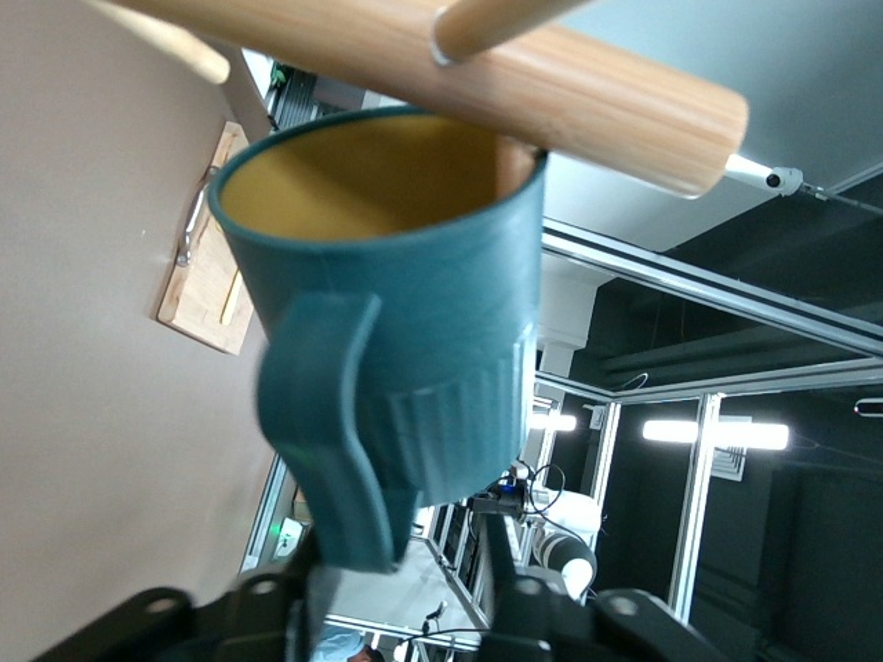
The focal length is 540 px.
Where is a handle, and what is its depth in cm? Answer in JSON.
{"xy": [320, 337], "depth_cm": 10.3}
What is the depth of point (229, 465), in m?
1.132
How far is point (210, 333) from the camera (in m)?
0.714
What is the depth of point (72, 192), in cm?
36.1
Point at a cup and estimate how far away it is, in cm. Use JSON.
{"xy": [388, 258], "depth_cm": 10.2}
